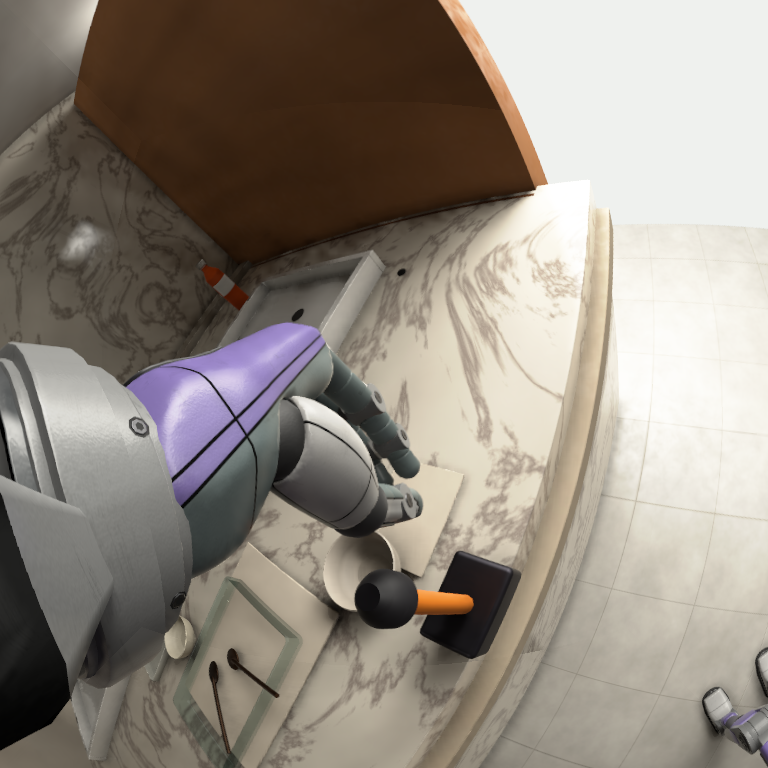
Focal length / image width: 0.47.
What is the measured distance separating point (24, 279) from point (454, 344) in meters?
1.447

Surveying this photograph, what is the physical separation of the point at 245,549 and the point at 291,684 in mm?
241

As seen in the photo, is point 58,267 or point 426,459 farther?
point 58,267

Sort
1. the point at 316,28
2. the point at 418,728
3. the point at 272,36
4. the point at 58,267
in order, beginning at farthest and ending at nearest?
1. the point at 58,267
2. the point at 272,36
3. the point at 316,28
4. the point at 418,728

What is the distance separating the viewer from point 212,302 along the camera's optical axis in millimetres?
1365

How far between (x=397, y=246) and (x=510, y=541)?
2.229 feet

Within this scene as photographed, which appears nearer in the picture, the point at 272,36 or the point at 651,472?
the point at 272,36

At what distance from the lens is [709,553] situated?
0.701 metres

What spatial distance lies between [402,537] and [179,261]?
140.3cm

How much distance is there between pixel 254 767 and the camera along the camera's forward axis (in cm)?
27.4

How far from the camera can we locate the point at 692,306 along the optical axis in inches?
44.39

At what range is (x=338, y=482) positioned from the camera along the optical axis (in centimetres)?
9.5

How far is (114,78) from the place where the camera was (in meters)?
0.619

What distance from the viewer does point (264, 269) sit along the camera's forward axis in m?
1.280

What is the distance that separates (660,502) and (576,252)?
939 millimetres

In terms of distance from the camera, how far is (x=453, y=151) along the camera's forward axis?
64.3 centimetres

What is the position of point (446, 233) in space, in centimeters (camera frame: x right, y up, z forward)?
(13.4, 32.3, 71.9)

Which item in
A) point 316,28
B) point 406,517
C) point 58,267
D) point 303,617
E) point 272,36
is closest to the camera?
point 406,517

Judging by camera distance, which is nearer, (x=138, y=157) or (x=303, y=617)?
(x=303, y=617)

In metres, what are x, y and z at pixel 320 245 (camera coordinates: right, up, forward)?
(-0.203, 0.443, 1.081)

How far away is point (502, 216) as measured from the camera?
2.126ft

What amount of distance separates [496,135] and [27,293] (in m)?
1.522

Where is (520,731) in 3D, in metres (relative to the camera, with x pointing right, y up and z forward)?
(0.435, -1.107, 0.701)
